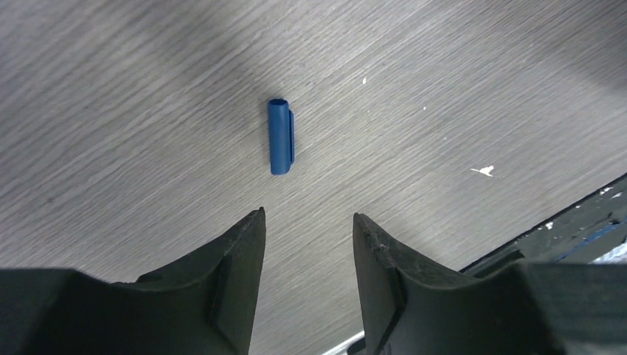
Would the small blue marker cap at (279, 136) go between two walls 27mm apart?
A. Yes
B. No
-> A
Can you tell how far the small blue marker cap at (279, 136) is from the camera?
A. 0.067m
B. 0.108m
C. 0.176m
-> C
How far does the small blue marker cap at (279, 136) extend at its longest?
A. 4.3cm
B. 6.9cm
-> A
